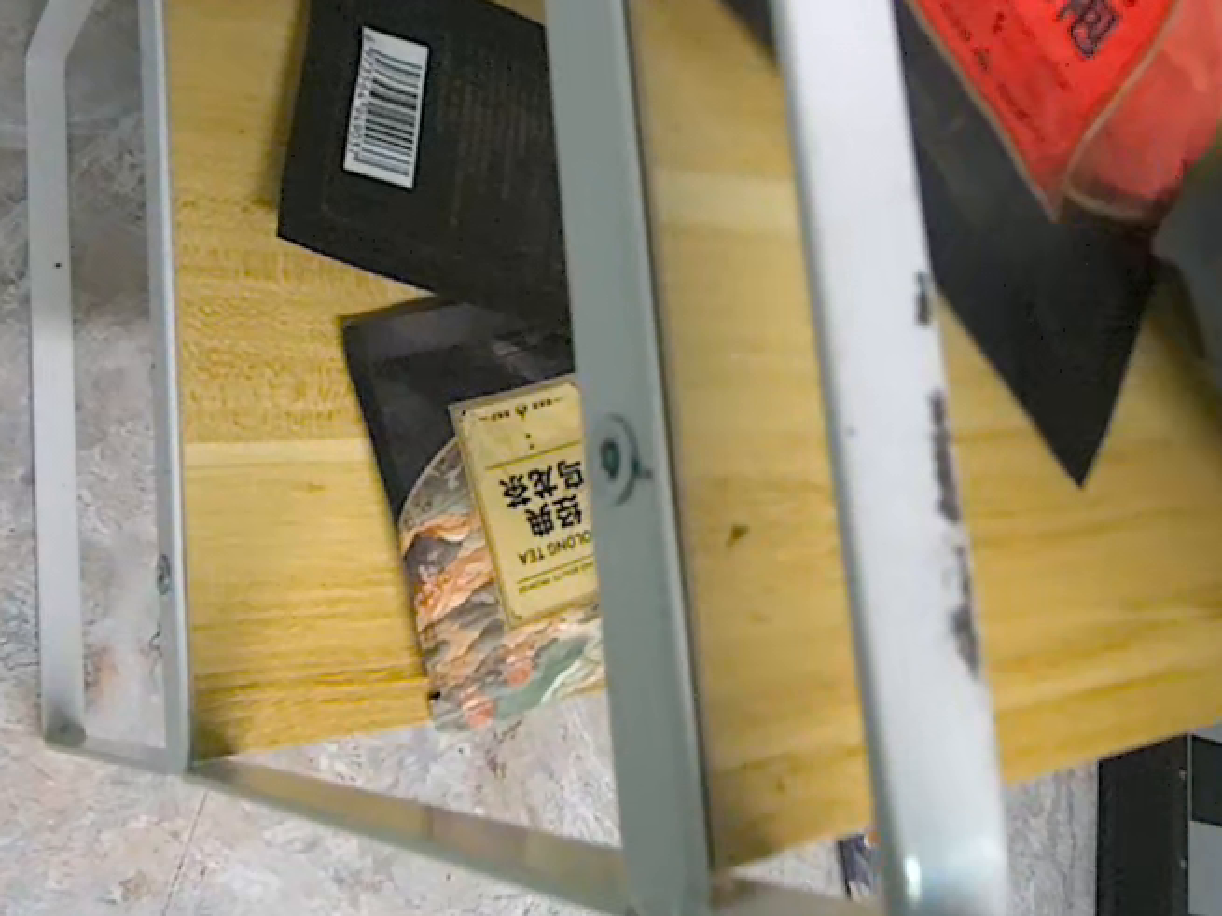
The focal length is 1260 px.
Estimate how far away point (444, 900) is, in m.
0.438
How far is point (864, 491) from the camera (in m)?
0.093
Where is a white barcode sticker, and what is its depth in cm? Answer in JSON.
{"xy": [387, 60], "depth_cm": 29.6}
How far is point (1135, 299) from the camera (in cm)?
15.8
